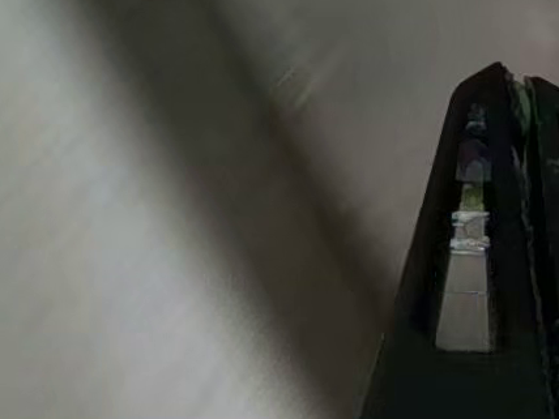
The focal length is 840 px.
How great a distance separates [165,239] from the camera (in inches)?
11.24

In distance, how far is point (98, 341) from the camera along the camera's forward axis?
29.2 cm

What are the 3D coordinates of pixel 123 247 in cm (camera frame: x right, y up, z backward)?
(-4.8, -1.1, -28.7)

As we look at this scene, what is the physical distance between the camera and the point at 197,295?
28.8cm

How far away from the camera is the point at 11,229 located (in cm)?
28.8

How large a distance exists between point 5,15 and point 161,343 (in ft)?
0.377

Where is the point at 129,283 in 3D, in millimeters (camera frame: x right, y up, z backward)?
(-47, -23, -288)

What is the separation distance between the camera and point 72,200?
0.286m

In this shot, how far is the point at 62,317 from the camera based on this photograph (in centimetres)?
29.1

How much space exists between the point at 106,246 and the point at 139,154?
3.1 cm

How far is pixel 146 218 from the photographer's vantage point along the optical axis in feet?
0.935

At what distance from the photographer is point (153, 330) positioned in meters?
0.290

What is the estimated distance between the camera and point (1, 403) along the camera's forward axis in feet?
0.973

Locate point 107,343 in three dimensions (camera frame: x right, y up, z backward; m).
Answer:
(-0.054, -0.043, -0.292)
